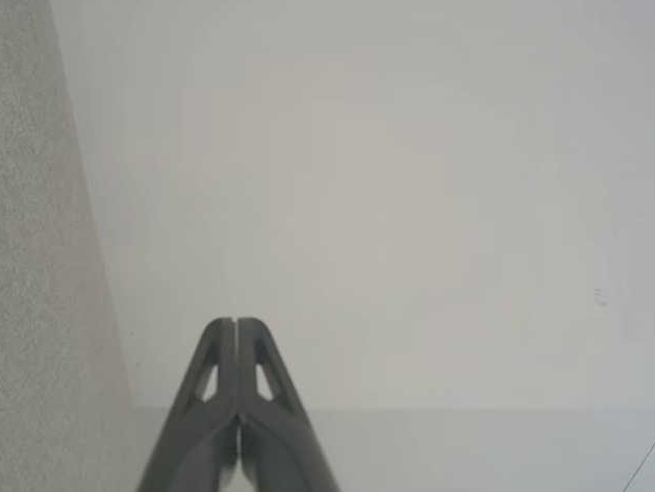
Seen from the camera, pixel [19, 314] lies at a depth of 0.246 meters.
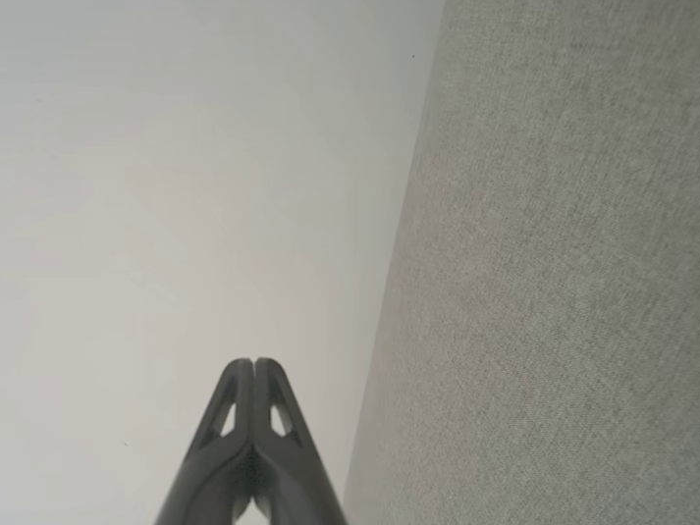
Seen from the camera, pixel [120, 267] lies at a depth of 0.600 meters.
